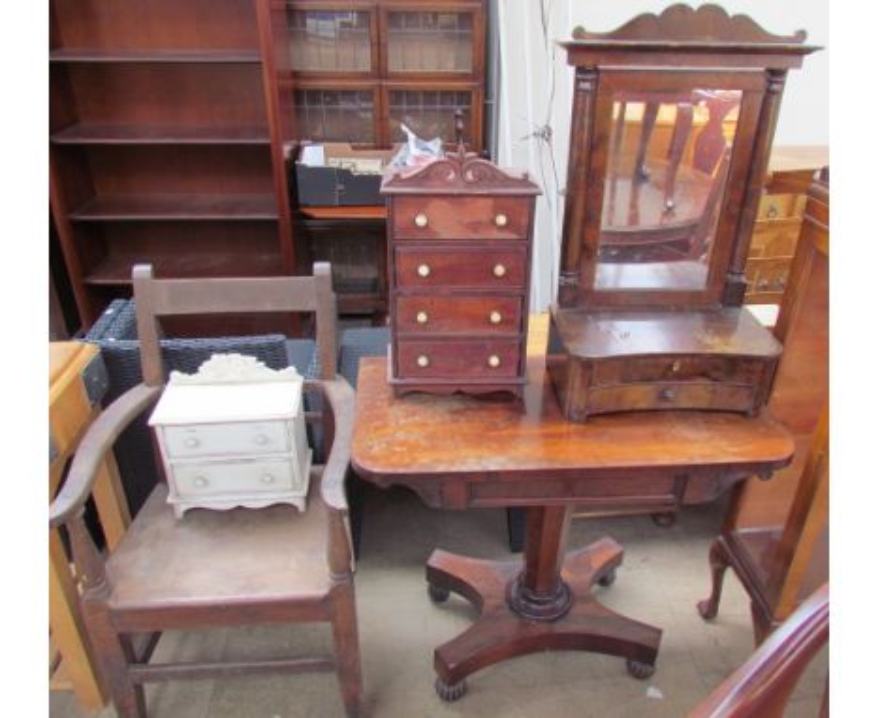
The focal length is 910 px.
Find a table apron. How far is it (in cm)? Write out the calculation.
Position in the image: (576, 491)
Edges: (380, 483), (749, 476)
Size in pixels = √((749 - 380)² + (483 - 476)²) = 369 px
Physical size ≈ 76.8 cm
Distance from the camera = focal length × physical size / size in pixels = 910 × 76.8 / 369 = 189.4 cm
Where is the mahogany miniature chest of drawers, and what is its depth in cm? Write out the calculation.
Position in the image: (459, 275)
Edges: (457, 390), (459, 151)
Size in pixels = √((459 - 457)² + (390 - 151)²) = 239 px
Physical size ≈ 48.7 cm
Distance from the camera = focal length × physical size / size in pixels = 910 × 48.7 / 239 = 185.4 cm
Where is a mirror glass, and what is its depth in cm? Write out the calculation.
Position in the image: (664, 187)
Edges: (642, 288), (687, 91)
Size in pixels = √((687 - 642)² + (288 - 91)²) = 202 px
Physical size ≈ 42.3 cm
Distance from the camera = focal length × physical size / size in pixels = 910 × 42.3 / 202 = 190.6 cm
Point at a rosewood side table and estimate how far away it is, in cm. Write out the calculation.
Position in the image: (548, 495)
Edges: (367, 480), (788, 461)
Size in pixels = √((788 - 367)² + (480 - 461)²) = 421 px
Physical size ≈ 88.7 cm
Distance from the camera = focal length × physical size / size in pixels = 910 × 88.7 / 421 = 191.7 cm
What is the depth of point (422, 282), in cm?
187.1
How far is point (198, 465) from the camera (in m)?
2.170
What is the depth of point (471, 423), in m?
1.951
